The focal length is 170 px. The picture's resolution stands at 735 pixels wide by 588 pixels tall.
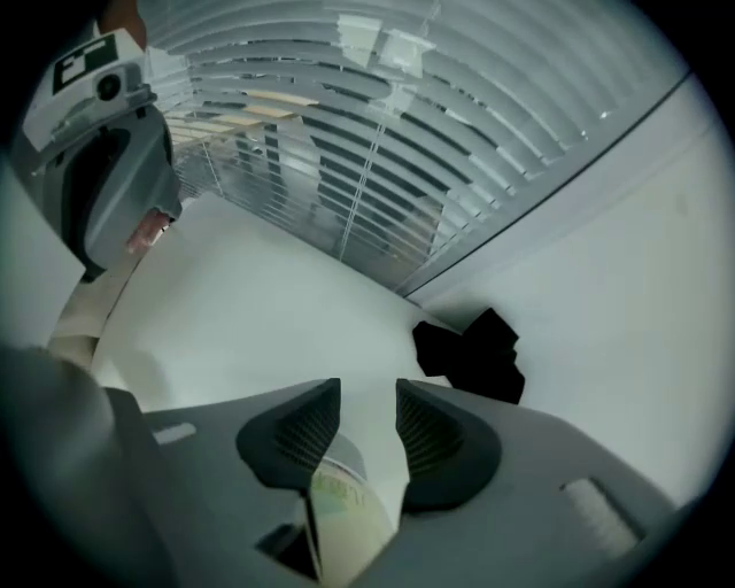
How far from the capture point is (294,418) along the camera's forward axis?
63 millimetres

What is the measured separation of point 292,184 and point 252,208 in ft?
0.463

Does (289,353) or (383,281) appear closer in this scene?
(289,353)

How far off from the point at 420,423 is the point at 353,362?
199 millimetres

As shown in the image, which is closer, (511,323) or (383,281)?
(511,323)

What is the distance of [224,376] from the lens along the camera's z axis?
0.203 metres

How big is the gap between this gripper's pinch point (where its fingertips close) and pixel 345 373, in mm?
170

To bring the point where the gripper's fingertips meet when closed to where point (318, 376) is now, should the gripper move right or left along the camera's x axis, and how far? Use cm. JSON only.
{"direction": "left", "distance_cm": 6.8}

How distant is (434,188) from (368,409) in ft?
1.052

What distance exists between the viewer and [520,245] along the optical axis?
14.3 cm

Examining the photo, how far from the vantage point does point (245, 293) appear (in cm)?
25.3

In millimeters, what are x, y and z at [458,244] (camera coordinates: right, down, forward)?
(119, -62, 207)

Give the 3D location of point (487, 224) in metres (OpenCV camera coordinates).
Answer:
(0.133, -0.074, 0.164)

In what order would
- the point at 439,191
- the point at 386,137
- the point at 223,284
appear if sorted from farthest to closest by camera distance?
the point at 223,284
the point at 439,191
the point at 386,137

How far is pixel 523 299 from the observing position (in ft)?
0.631

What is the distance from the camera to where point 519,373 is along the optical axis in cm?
26.8

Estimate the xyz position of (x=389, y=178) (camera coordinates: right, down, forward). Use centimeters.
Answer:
(2.6, -13.4, 18.4)

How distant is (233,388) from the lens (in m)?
0.201

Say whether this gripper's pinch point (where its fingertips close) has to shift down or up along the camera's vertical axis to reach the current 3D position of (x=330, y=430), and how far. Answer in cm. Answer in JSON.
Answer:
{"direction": "down", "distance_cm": 4.0}

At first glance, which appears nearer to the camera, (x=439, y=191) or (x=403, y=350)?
(x=439, y=191)

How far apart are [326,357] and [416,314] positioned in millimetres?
181

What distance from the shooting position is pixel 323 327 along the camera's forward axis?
27.0 cm

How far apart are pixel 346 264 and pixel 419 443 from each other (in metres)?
0.315

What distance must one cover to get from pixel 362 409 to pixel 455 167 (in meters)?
0.341

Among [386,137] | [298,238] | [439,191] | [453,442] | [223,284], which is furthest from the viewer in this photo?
[298,238]

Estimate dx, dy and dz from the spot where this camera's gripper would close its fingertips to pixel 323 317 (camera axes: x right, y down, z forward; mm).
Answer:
(-66, -10, 169)

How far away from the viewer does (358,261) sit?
328 mm
